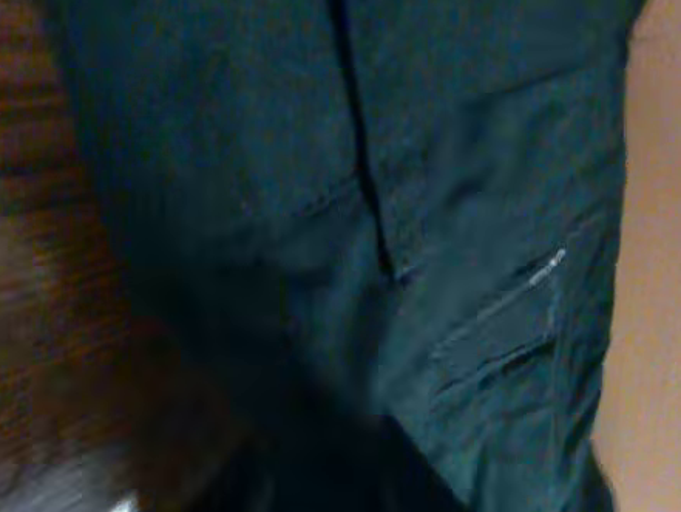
Prompt: distance camera the surface at (57, 286)
(Unit: inches) Use a full sentence.
Response: The surface at (57, 286) appears at a camera distance of 2.8 in.

Prompt: Which sits further from the lens, the surface at (67, 421) or the dark garment near (454, 201)? Use a full sentence.
Response: From the camera's viewpoint, the farther of the dark garment near (454, 201) and the surface at (67, 421) is the dark garment near (454, 201).

Prompt: Guess how far the surface at (62, 160) is from the lens. (Unit: inches) Use a full sentence.
Response: The camera sees the surface at (62, 160) at a depth of 2.8 in.

Prompt: distance camera the surface at (16, 276)
(Unit: inches) Use a full sentence.
Response: The z-distance from the camera to the surface at (16, 276) is 2.7 in.

Prompt: Depth reading at the surface at (325, 235) in inches? Use a full sentence.
Response: The surface at (325, 235) appears at a camera distance of 5.0 in.

Prompt: What's the distance from my viewpoint to the surface at (51, 79) in inches? Use a full sentence.
Response: In this image, the depth of the surface at (51, 79) is roughly 2.7 in.

Prompt: Tell me how far into the scene the surface at (396, 440) sits, measured from the camera. (Unit: inches) Tell me briefly.
Response: The surface at (396, 440) sits 3.0 in from the camera.

